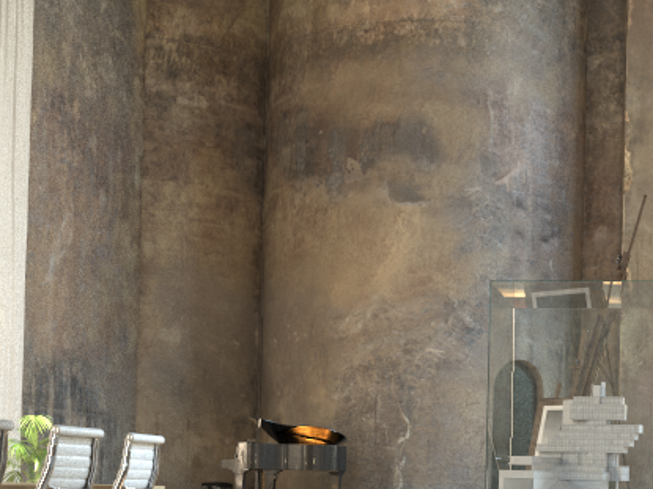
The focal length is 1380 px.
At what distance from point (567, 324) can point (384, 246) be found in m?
31.3

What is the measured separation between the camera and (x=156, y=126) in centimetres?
2144

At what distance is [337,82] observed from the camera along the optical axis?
20699mm

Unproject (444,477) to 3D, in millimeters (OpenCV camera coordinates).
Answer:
(1660, 3268, 19248)

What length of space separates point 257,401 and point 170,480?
202cm

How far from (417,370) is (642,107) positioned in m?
7.50

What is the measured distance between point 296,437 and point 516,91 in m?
5.97

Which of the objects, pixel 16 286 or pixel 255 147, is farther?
pixel 255 147

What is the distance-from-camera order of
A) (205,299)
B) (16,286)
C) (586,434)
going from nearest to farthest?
(16,286) < (205,299) < (586,434)

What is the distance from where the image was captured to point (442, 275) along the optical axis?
19.7m

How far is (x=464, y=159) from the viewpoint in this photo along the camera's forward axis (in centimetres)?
2002

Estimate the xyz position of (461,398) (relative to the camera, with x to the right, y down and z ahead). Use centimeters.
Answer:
(192, 217, 1946)

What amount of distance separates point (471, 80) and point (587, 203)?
2760 mm

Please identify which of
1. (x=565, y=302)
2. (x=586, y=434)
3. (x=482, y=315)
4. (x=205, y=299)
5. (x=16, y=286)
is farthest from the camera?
(x=565, y=302)

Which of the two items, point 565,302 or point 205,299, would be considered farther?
point 565,302

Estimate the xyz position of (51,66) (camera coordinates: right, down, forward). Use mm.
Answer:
(-3476, -2200, 18405)

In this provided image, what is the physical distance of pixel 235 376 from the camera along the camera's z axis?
2151 cm

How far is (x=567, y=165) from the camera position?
2088cm

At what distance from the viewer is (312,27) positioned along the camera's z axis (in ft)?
69.5

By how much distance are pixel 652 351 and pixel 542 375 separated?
21.8 feet

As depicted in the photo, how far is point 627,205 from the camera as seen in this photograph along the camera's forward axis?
12.7m

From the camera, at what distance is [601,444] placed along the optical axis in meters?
29.1

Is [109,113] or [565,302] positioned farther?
[565,302]
